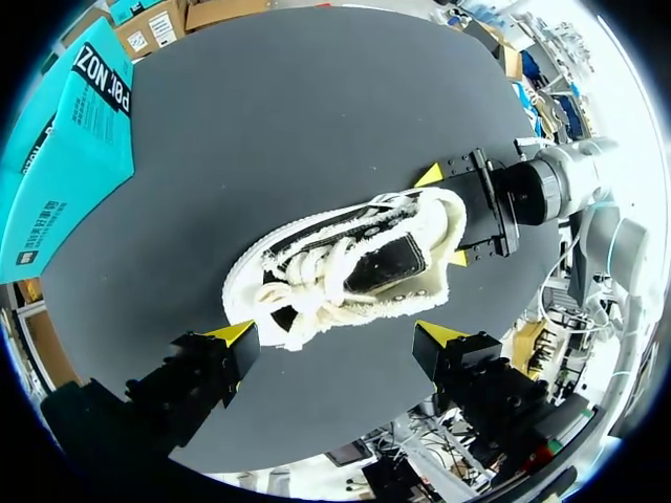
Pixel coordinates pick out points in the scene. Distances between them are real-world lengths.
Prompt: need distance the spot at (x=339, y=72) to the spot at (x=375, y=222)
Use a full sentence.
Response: Measured point to point, the spot at (x=339, y=72) and the spot at (x=375, y=222) are 21.9 cm apart.

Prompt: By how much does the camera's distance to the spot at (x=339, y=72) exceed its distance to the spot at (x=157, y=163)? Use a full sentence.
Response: Behind the spot at (x=157, y=163), at a greater camera distance, sits the spot at (x=339, y=72), by 4.9 cm.

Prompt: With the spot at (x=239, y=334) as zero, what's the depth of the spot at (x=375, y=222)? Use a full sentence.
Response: The extra depth of the spot at (x=375, y=222) over the spot at (x=239, y=334) is 7.4 cm.

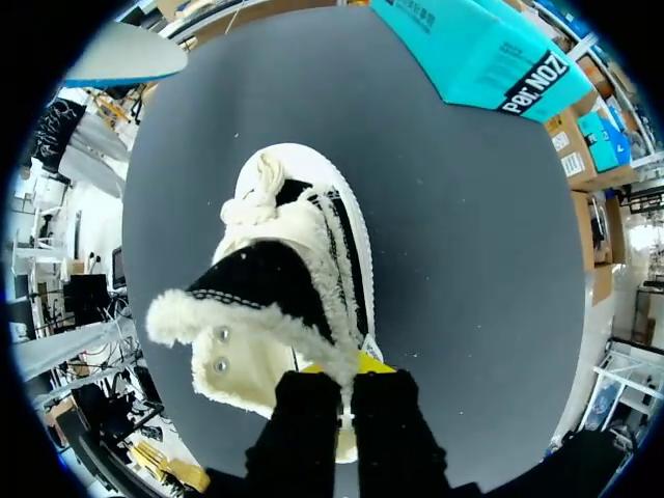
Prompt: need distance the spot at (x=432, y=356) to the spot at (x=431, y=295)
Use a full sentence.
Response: Measured point to point, the spot at (x=432, y=356) and the spot at (x=431, y=295) are 6.1 cm apart.

